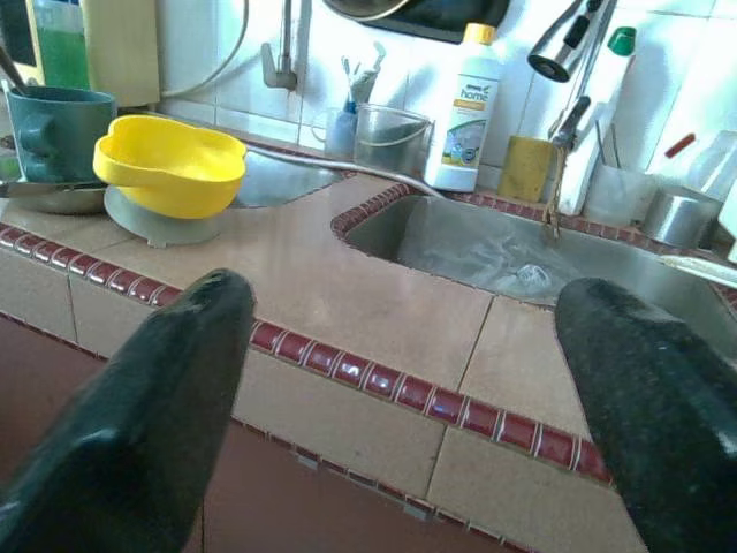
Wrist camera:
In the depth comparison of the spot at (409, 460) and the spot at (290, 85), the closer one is the spot at (409, 460).
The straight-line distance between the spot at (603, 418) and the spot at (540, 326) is 27.7 centimetres.
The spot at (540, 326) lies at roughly 34.3 centimetres from the camera.
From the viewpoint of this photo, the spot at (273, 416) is 30.0 centimetres away.
